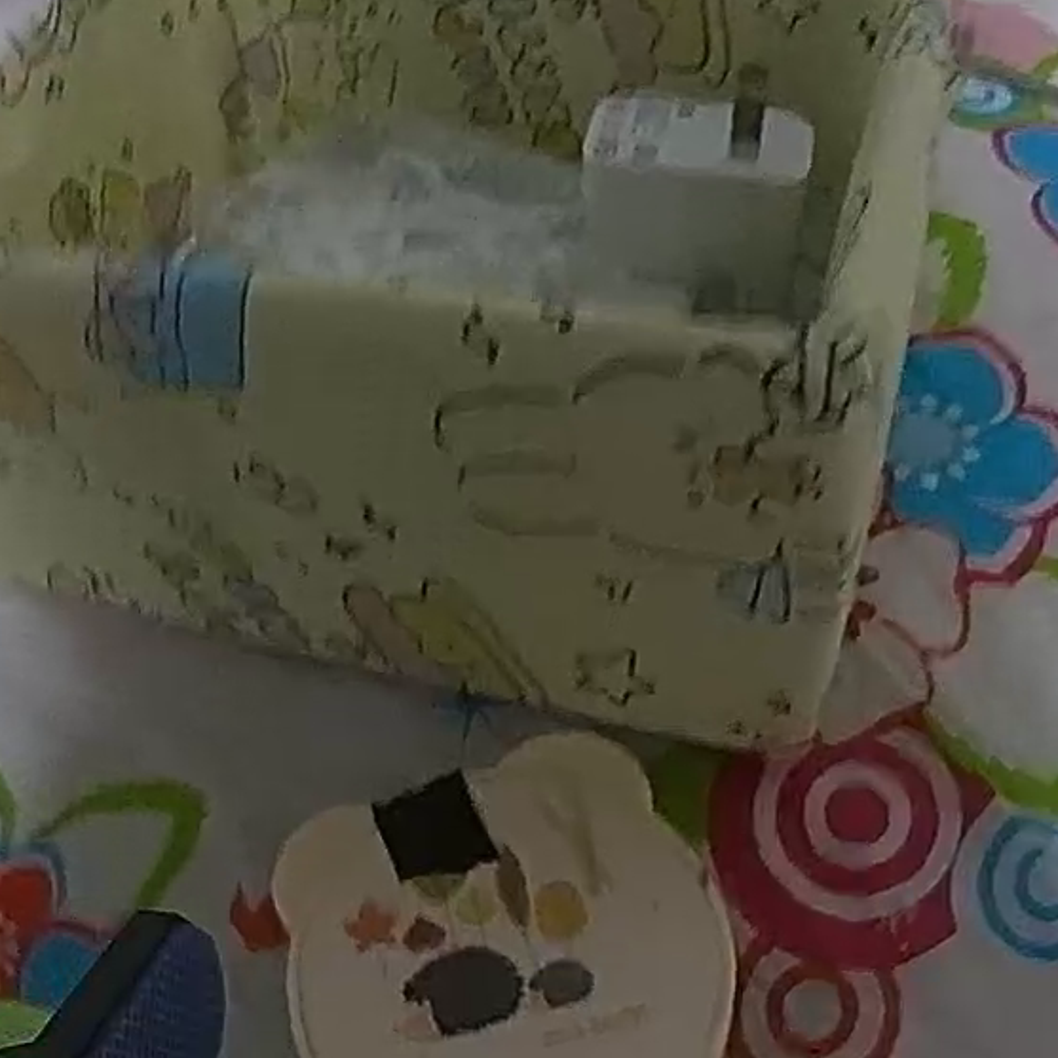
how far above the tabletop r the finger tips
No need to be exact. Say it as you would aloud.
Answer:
Seven centimetres.
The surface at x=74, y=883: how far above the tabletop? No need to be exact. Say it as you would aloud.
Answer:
Zero centimetres.
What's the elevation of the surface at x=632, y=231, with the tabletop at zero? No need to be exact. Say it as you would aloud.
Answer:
Five centimetres.
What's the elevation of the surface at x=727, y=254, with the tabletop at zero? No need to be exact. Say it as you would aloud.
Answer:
Four centimetres.
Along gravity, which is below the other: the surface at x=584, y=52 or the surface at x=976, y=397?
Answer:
The surface at x=976, y=397.
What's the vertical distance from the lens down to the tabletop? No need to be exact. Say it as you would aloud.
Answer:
Nineteen centimetres.
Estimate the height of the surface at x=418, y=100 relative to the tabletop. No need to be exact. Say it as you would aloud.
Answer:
Five centimetres.
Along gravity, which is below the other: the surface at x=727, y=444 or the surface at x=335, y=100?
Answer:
The surface at x=335, y=100.
